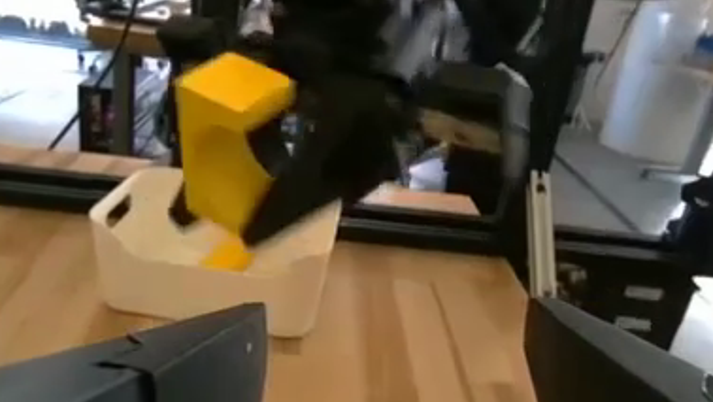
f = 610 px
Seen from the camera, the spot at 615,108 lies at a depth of 420.8 centimetres.
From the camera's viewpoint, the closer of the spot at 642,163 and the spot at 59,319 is the spot at 59,319.
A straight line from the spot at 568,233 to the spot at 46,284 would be 57.6 centimetres long.
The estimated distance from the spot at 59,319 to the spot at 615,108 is 429.6 centimetres.
